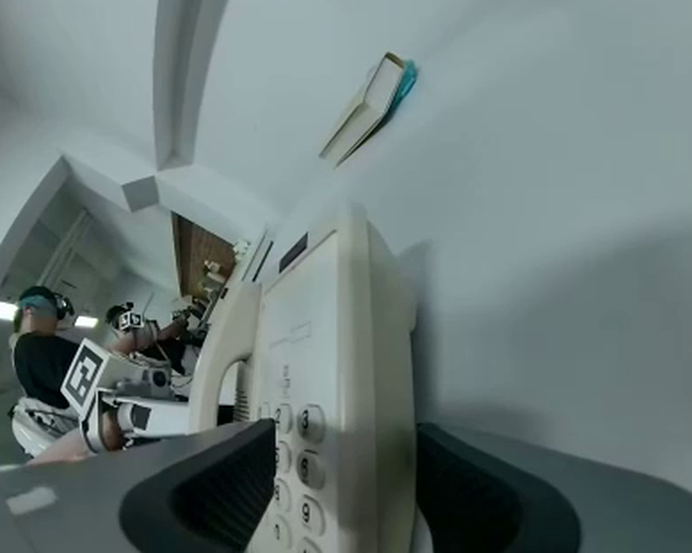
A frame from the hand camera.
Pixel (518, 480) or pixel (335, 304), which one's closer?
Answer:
pixel (518, 480)
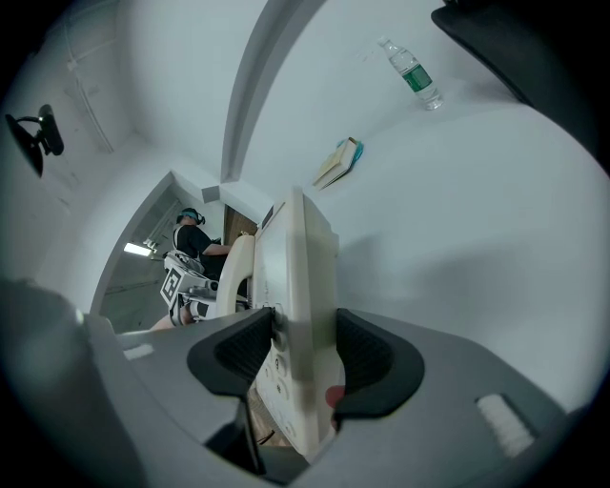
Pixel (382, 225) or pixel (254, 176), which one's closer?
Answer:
pixel (382, 225)
